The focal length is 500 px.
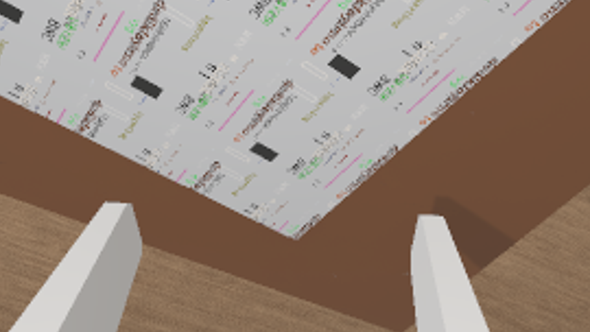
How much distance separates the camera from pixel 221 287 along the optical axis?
1811mm

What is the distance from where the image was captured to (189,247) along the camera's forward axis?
271 millimetres

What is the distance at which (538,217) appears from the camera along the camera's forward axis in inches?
9.46

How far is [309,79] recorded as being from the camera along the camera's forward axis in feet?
0.633

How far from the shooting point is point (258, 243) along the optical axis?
266mm

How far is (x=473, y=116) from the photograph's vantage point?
0.659 ft

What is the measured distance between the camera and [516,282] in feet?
5.595

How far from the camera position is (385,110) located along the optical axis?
0.660 ft
